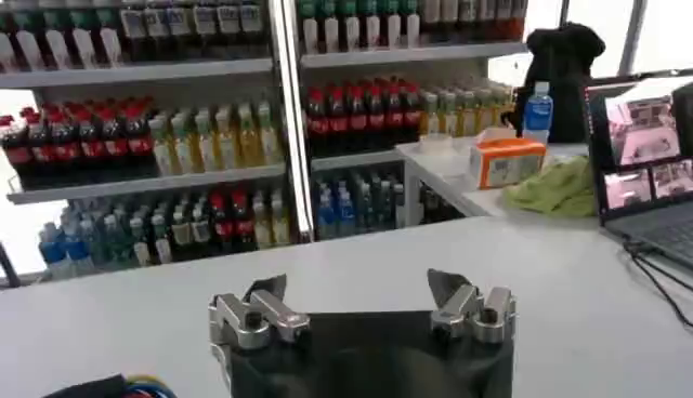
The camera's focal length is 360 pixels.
farthest of the spot at pixel column 133, row 133 and the spot at pixel column 48, row 291 = The spot at pixel column 133, row 133
farthest of the spot at pixel column 275, row 189 and the drink shelves located at column 162, row 119 = The spot at pixel column 275, row 189
farthest of the spot at pixel column 609, row 180 and the spot at pixel column 187, row 101 = The spot at pixel column 187, row 101
farthest of the spot at pixel column 535, row 164 and the spot at pixel column 639, row 26 = The spot at pixel column 639, row 26
